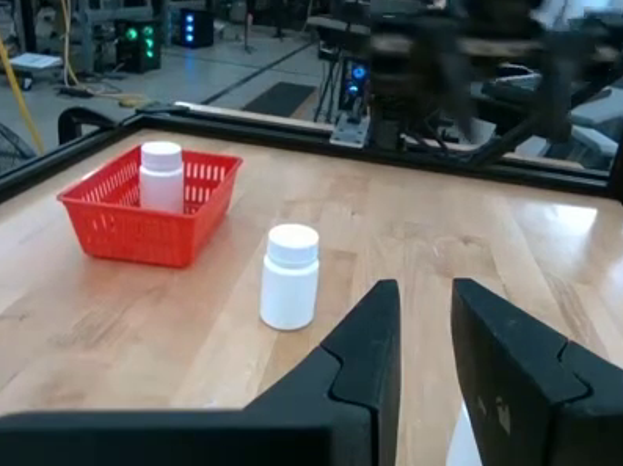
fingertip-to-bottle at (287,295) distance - 26 centimeters
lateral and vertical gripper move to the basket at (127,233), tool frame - Left by 21 centimeters; down by 10 centimeters
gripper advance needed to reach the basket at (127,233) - 28 centimeters
